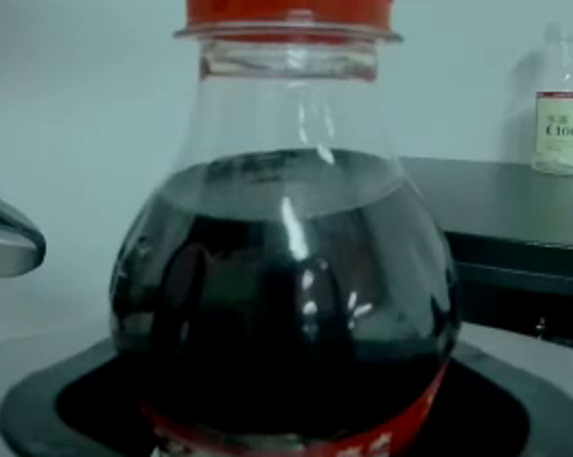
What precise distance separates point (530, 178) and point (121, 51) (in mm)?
678

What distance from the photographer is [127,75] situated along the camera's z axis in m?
0.531

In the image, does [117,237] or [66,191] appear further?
[117,237]

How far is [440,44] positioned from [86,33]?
23.46 inches

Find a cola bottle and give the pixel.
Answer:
[283, 355]

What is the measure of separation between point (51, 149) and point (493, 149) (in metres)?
0.710

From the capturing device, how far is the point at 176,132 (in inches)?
25.30

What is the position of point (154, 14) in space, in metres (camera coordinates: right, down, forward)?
(-0.265, -0.408, 0.533)

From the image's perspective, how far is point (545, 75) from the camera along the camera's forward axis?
36.7 centimetres

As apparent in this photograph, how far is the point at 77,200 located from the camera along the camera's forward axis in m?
0.519

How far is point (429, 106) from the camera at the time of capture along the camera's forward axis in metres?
0.483

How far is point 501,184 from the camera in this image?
12.92 inches

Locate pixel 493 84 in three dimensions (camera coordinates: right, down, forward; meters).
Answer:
(0.319, -0.210, 0.420)

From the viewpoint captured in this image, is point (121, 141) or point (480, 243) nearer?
point (480, 243)

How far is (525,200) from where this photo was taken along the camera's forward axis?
270 mm

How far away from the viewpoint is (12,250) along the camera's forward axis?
6.56 inches

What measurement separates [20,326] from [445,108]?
2.590 ft

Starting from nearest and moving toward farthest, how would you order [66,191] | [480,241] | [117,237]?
[480,241] → [66,191] → [117,237]
